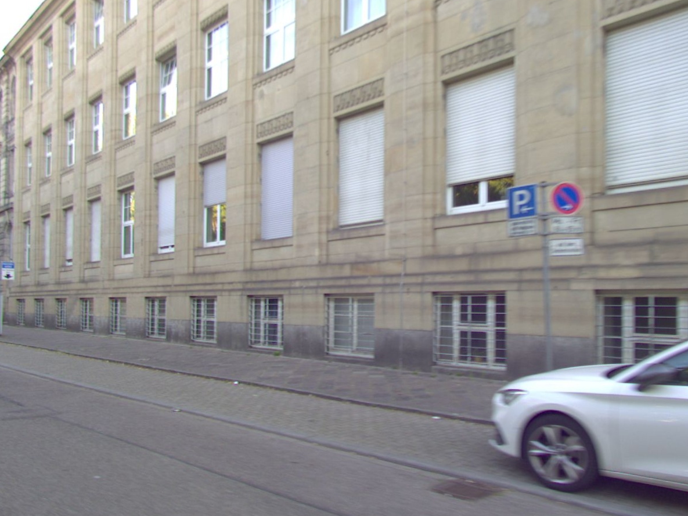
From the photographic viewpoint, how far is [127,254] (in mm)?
23987

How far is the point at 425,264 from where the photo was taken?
11.5m

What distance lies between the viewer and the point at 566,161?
31.0 feet

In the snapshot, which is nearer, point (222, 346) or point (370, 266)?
point (370, 266)

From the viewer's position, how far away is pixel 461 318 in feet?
36.0

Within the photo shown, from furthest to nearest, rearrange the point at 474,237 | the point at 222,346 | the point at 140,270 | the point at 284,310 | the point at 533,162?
the point at 140,270 > the point at 222,346 > the point at 284,310 > the point at 474,237 > the point at 533,162

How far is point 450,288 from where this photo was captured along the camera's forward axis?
10.9 m

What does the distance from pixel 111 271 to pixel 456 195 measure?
54.4 ft

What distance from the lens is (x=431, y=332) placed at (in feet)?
36.7

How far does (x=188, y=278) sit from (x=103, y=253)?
24.4 ft

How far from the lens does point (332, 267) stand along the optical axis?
1359cm

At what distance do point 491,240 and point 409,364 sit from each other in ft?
9.63

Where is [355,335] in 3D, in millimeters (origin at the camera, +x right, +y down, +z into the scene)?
(259, 1699, 13001)

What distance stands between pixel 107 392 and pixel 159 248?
11.2m

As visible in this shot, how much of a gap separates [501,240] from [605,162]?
7.13 ft

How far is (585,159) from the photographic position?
30.4ft

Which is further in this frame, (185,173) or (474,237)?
(185,173)

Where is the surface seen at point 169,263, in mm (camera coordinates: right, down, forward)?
(-5908, 194, 20154)

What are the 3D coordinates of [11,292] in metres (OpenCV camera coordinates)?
(-18.76, 1.95, 34.02)

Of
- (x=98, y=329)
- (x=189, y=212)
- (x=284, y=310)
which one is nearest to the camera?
(x=284, y=310)

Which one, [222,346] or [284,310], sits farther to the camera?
[222,346]

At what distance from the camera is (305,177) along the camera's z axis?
14590 mm

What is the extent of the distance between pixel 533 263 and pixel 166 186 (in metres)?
15.1
